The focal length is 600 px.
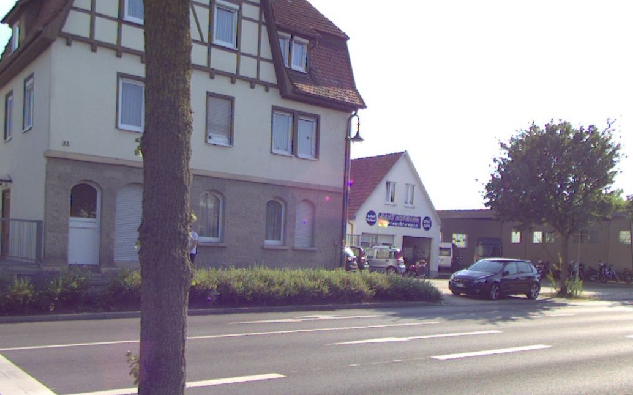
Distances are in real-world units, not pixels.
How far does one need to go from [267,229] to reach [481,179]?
11436mm

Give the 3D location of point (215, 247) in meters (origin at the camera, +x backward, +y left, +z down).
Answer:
(-19.05, 3.26, 1.55)

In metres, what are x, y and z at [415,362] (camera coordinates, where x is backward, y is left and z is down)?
(-8.49, -1.38, 2.24)

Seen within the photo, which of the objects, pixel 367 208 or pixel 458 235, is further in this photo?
pixel 458 235

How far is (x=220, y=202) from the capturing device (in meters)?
19.4

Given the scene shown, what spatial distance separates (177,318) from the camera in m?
2.24

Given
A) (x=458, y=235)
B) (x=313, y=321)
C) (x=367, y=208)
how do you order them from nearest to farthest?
(x=313, y=321) → (x=367, y=208) → (x=458, y=235)

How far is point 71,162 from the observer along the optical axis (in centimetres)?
1614

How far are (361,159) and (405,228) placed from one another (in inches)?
217

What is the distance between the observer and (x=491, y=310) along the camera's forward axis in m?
17.0

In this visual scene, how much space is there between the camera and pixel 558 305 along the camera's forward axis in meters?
19.6

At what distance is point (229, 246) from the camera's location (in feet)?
63.8

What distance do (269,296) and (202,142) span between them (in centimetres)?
551

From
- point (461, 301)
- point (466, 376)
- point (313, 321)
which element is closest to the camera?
point (466, 376)

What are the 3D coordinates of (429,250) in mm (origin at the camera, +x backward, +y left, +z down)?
(-42186, -7630, 3521)

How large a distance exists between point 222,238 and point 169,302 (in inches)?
678

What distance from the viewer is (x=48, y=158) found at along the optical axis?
51.6 feet

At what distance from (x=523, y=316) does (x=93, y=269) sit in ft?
37.8

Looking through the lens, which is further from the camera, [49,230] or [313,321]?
[49,230]

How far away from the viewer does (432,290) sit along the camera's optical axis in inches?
834

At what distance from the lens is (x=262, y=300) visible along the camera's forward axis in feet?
52.6

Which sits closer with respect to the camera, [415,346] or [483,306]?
[415,346]

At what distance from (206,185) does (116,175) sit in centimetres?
309
